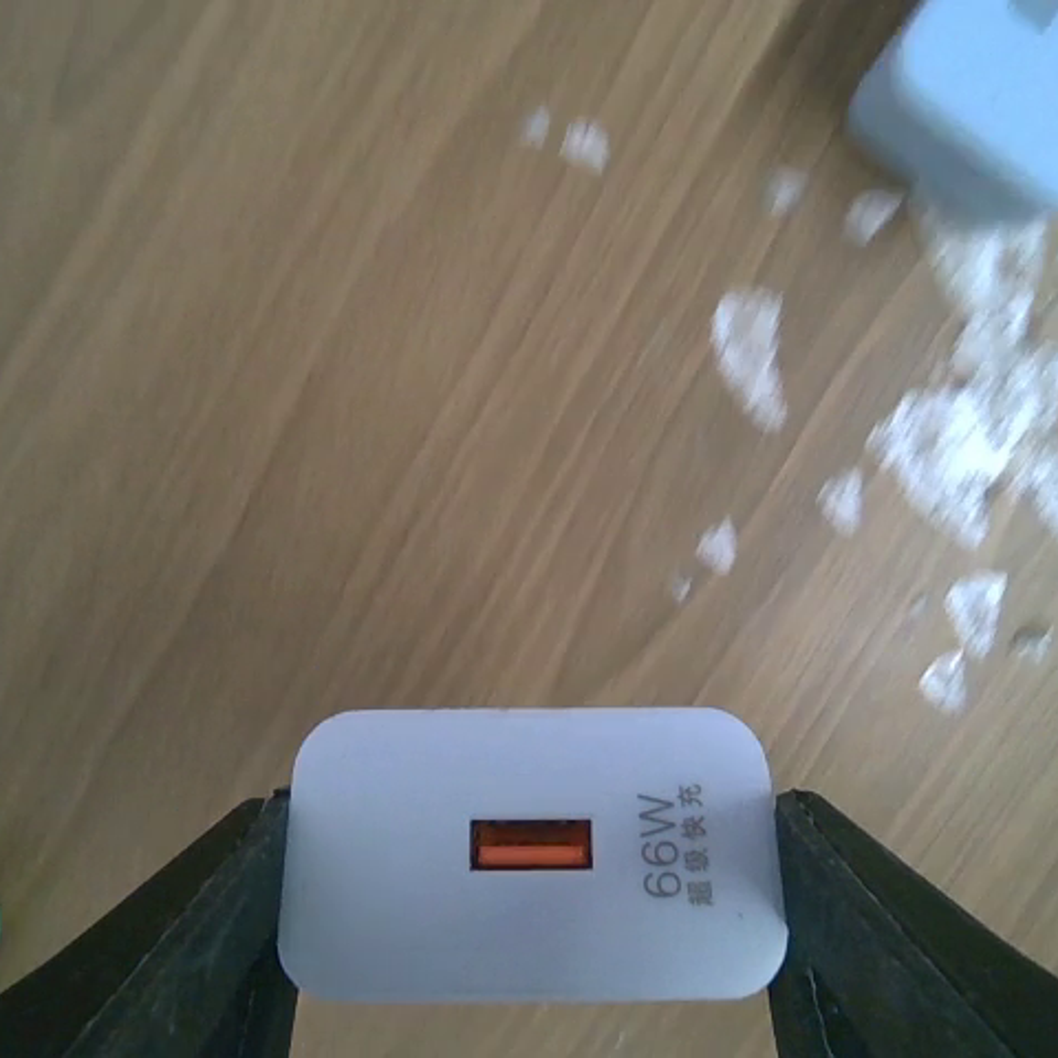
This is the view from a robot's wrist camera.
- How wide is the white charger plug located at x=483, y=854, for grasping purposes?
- My estimate is 0.028 m.
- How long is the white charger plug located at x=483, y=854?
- I'd guess 0.049 m.
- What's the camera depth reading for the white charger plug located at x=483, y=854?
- The camera is 0.087 m from the white charger plug located at x=483, y=854.
